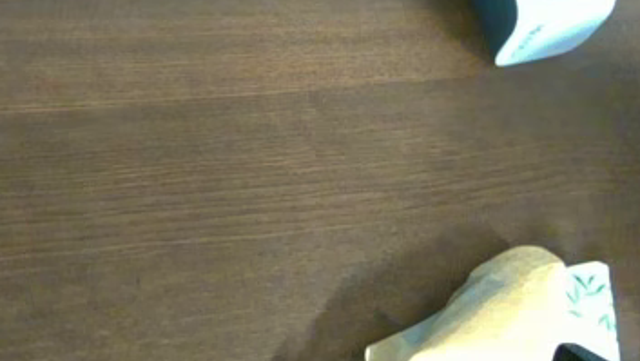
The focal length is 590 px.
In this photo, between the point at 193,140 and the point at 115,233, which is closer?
the point at 115,233

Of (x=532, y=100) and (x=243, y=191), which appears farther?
(x=532, y=100)

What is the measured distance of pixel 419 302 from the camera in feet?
1.343

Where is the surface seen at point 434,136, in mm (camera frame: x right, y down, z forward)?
(84, -33, 453)

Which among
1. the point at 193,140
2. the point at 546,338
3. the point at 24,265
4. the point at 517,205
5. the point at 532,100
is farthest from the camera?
the point at 532,100

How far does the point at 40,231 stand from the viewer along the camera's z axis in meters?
0.355

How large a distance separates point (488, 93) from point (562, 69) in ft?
0.250

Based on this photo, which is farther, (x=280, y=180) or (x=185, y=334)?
(x=280, y=180)

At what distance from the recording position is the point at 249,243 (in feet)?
1.278

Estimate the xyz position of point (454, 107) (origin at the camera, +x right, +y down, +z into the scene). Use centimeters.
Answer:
(10.2, -5.6, 46.6)

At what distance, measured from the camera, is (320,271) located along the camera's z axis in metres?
0.397

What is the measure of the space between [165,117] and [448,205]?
0.212 m

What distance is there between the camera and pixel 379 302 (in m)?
0.402

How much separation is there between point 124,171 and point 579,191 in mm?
341

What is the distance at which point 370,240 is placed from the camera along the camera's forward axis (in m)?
0.414

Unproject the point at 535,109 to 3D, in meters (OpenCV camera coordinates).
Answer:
(0.170, -0.056, 0.486)

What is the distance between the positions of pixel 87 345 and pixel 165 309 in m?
0.051

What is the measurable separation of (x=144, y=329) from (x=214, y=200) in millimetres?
94

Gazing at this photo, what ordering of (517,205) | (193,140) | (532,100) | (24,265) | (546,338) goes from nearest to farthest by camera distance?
(24,265)
(546,338)
(193,140)
(517,205)
(532,100)

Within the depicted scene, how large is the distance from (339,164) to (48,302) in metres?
0.214

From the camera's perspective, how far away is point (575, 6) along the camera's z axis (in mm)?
445

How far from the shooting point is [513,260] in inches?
16.21

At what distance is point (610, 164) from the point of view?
48.9 cm
